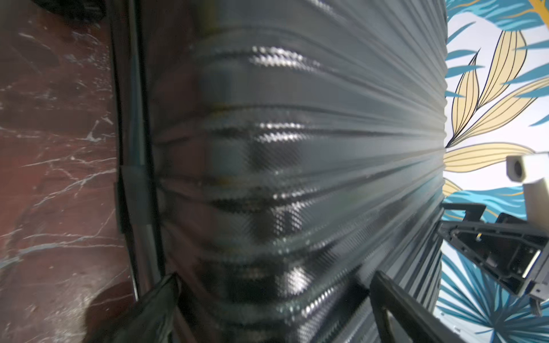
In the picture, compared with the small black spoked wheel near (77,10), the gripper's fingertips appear lower.
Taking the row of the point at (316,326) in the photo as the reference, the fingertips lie above it.
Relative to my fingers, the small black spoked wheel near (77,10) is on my left.
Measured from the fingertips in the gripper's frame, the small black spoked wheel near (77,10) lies 7.3 inches to the left, 5.3 inches up and 6.4 inches forward.
